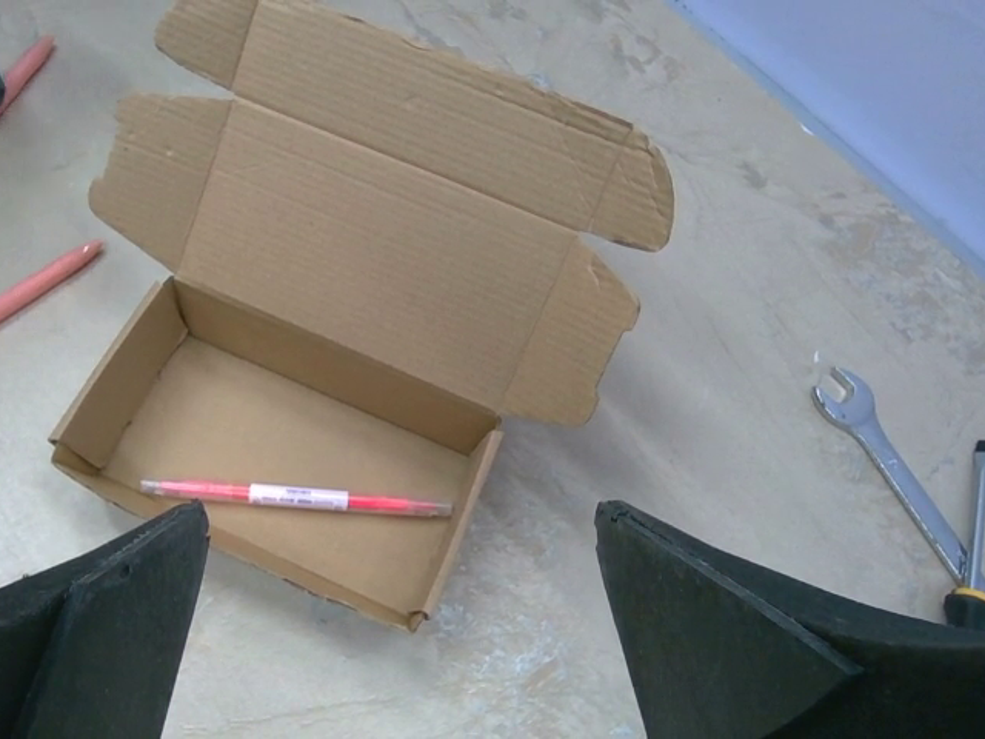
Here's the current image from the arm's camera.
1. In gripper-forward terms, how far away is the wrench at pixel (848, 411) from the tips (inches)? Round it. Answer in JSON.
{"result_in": 7}
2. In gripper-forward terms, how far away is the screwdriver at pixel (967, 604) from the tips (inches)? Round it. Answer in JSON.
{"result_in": 3}
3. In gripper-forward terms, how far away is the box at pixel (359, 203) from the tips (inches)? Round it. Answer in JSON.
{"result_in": 8}
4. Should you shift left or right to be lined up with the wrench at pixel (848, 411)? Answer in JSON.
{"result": "right"}
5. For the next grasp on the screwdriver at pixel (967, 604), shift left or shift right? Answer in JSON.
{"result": "right"}
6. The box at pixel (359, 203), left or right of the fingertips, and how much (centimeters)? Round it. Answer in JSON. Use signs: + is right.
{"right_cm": -2}
